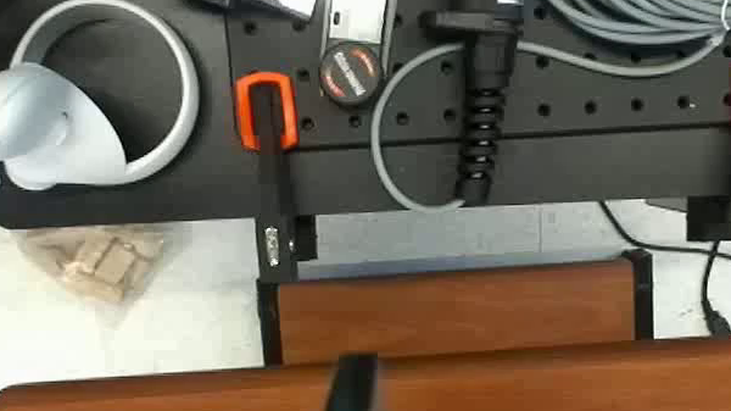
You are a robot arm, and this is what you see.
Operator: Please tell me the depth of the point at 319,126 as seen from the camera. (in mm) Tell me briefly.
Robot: The camera is separated from the point at 319,126 by 482 mm.
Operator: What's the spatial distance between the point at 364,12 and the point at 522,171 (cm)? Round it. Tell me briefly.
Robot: Measured in 3D, the distance from the point at 364,12 to the point at 522,171 is 11 cm.
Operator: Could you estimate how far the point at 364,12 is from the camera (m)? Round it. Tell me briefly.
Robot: The camera is separated from the point at 364,12 by 0.47 m.
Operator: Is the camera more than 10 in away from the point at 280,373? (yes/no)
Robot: Yes
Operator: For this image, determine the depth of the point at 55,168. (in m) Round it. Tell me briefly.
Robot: The z-distance from the camera to the point at 55,168 is 0.46 m.
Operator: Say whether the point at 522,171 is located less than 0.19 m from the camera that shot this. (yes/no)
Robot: No
